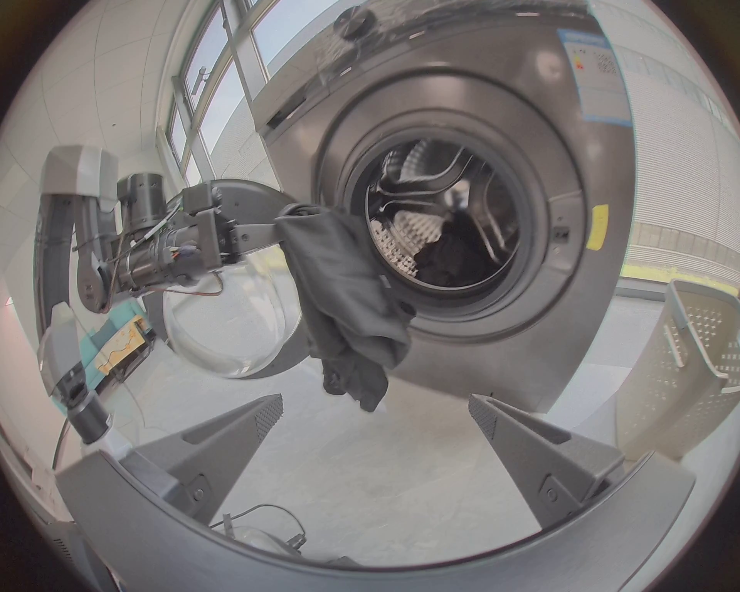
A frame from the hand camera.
Operator: Of the spot at <320, 387> and the hanging garment at <343, 296>, which has the smaller depth? Tell me briefly.
Robot: The hanging garment at <343, 296>, it seems.
Operator: Where along the depth axis is the spot at <519, 248>, counting from the camera? Roughly is fine. Tell me briefly.
Robot: Somewhere near 223 millimetres.
Operator: I need to know which of the spot at <294, 397> and the spot at <306, 161> is farther from the camera. Answer in a sentence.
Robot: The more distant is the spot at <294, 397>.
Operator: Is it more than 200 millimetres from the camera to the spot at <417, 297>?
Robot: Yes
Operator: Does the spot at <504, 140> appear deeper in the image than the spot at <407, 407>?
Robot: No
Operator: How far is the spot at <306, 161> located from the hanging garment at <343, 296>? Roughly is fine. Tell me briefly.
Robot: Around 298 millimetres, point to point.
